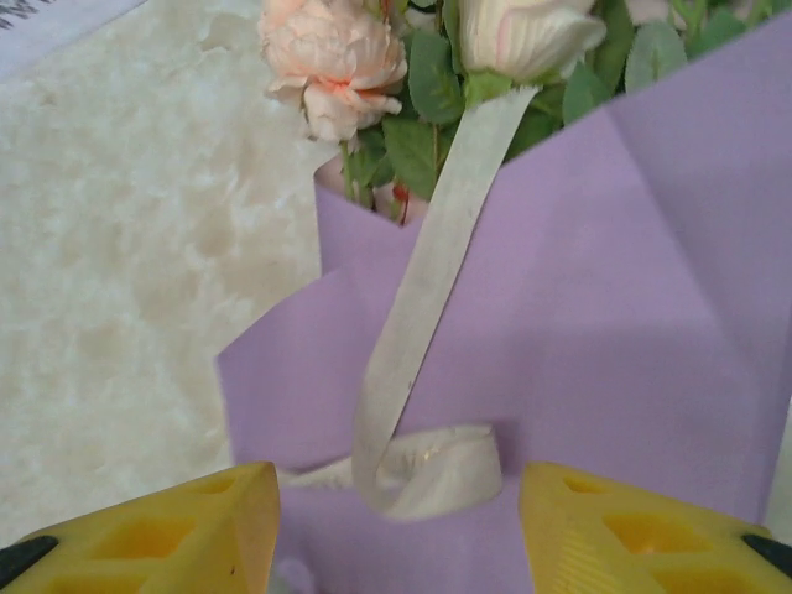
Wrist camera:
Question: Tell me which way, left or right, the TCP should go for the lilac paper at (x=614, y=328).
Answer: right

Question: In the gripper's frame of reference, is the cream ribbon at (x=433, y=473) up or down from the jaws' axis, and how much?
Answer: down: 8.2 cm

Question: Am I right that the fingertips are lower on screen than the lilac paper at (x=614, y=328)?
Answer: yes

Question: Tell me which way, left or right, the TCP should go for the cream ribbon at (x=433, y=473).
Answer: right

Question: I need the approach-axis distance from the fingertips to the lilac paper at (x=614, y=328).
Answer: around 9.8 cm

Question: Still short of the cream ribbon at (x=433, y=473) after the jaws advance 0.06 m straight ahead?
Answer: yes

